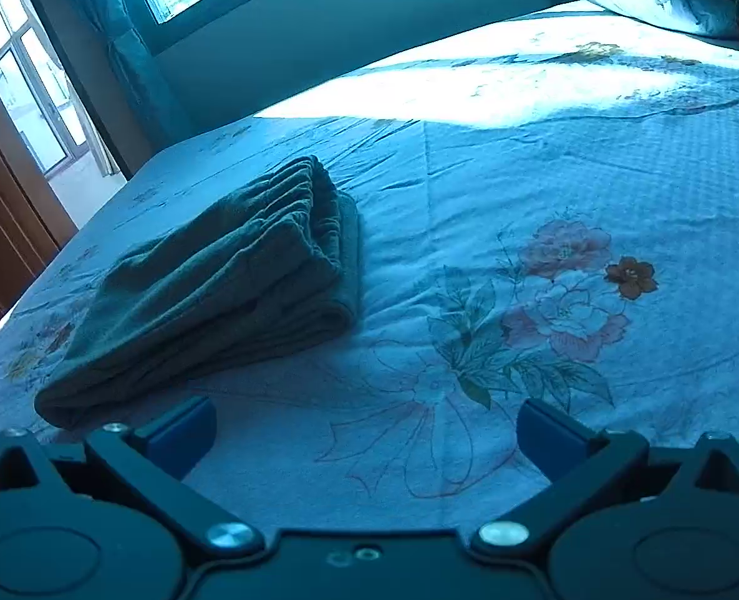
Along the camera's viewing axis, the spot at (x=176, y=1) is 1.605 meters out.
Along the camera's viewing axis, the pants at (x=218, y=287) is 0.297 meters out.
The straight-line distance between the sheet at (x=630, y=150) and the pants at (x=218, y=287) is 0.333 meters.
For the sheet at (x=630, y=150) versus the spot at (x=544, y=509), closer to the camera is the spot at (x=544, y=509).
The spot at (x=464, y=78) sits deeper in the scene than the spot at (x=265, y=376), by 0.367 meters.
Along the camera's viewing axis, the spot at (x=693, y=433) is 0.149 meters out.
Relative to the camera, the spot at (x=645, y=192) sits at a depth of 0.269 meters.
